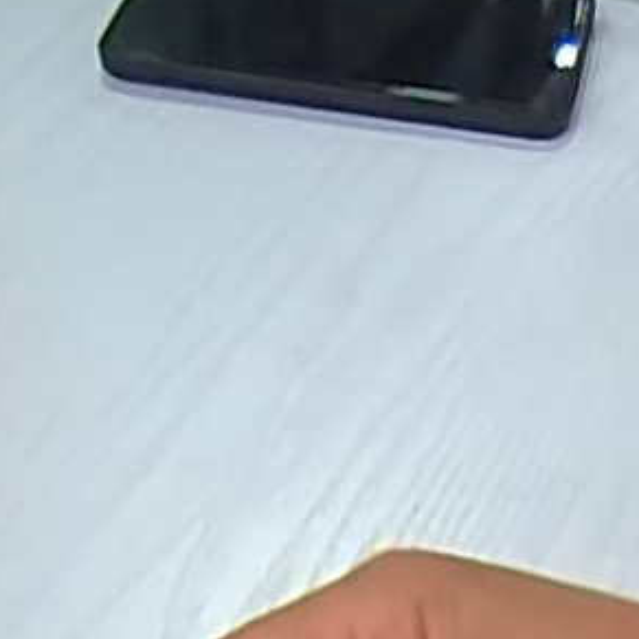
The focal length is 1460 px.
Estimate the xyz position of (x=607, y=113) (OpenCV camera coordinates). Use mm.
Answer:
(92, -66, 465)

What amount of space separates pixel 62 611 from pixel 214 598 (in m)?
0.037

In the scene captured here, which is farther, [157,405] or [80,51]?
[80,51]

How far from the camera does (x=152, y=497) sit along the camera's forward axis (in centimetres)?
37.7

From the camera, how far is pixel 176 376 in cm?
40.6

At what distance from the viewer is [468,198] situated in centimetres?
45.2

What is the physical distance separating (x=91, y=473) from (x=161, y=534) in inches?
1.16

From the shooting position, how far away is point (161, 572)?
358 millimetres

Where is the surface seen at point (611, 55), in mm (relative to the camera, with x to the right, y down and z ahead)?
(98, -88, 487)

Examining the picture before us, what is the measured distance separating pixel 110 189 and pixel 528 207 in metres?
0.130

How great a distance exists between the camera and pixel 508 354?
40.2cm

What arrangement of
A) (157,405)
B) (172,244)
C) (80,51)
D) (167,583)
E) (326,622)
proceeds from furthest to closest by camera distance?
(80,51) → (172,244) → (157,405) → (167,583) → (326,622)

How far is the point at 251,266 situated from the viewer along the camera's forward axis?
435 millimetres

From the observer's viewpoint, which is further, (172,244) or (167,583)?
(172,244)

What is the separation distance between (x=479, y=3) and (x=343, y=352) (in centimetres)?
15.3

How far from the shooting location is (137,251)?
0.442 metres

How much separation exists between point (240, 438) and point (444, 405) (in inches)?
2.17

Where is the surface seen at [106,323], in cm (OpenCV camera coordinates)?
(-6.2, 0.1, 42.2)

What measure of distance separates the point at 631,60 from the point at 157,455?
21.6 centimetres

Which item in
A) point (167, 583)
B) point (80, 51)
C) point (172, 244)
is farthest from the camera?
point (80, 51)

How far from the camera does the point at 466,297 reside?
420 millimetres

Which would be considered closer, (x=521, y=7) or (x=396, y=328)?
(x=396, y=328)

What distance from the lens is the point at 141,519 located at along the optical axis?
1.218ft
